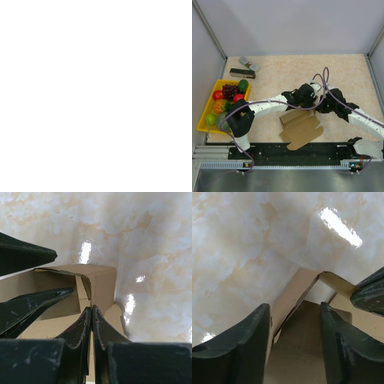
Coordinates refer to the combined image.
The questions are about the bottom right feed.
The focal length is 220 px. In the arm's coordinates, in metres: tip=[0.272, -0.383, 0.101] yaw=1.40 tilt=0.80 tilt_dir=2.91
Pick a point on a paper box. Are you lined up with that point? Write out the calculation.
Paper box: at (299, 366)
Where the gripper would land if lowered straight down: (294, 306)
Error right in the image ≈ 0.002 m
Error up in the image ≈ -0.035 m
Image right, in the arm's axes = (cos(yaw), sin(yaw)) = (cos(1.40), sin(1.40)) = (0.170, 0.985)
Image up, in the arm's axes = (-sin(yaw), cos(yaw)) = (-0.985, 0.170)
Move = error right × image right + error up × image up = 0.002 × (0.170, 0.985) + (-0.035) × (-0.985, 0.170) = (0.035, -0.004) m
Goal = tip + move = (0.272, -0.383) + (0.035, -0.004) = (0.307, -0.387) m
Distance to move = √(0.035² + (-0.004)²) = 0.035 m
Lined up (within 0.02 m)? 0.035 ≥ 0.02, so no
